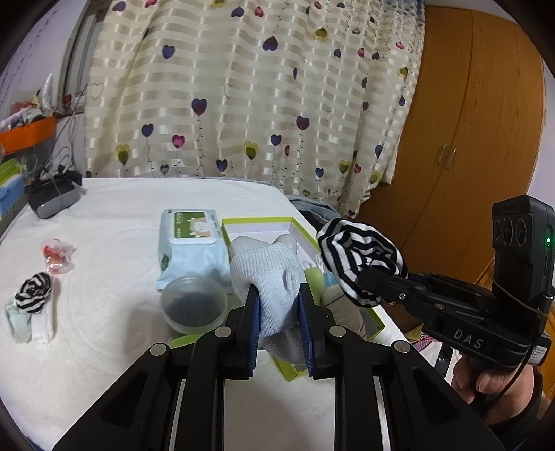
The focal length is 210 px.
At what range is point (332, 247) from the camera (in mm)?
156

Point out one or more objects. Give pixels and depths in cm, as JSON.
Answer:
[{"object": "pale blue-white sock", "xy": [274, 278], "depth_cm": 11.3}, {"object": "cream striped curtain", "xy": [243, 86], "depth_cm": 59.2}, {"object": "black-and-white striped sock", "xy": [357, 256], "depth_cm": 15.5}]

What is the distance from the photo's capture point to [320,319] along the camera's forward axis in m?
0.09

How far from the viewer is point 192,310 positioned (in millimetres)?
188

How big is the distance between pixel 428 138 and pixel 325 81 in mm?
528

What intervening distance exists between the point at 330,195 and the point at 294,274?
1.00 metres

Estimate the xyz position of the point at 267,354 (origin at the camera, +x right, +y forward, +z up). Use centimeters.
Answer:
(-1.1, 22.2, -13.9)

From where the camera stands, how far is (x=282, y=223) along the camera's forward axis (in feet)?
1.42

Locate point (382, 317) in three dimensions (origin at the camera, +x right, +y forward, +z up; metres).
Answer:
(0.176, 0.308, -0.138)

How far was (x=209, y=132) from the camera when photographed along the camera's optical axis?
0.65 m

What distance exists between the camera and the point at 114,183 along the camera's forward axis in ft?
1.40

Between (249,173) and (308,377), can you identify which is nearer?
(308,377)

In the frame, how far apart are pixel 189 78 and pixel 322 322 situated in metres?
0.78

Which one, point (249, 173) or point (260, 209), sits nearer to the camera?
point (260, 209)

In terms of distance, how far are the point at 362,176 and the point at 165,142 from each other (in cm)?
87.1

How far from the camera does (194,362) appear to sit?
0.06m

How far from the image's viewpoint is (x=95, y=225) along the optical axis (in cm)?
30.0

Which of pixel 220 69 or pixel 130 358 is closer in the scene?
pixel 130 358
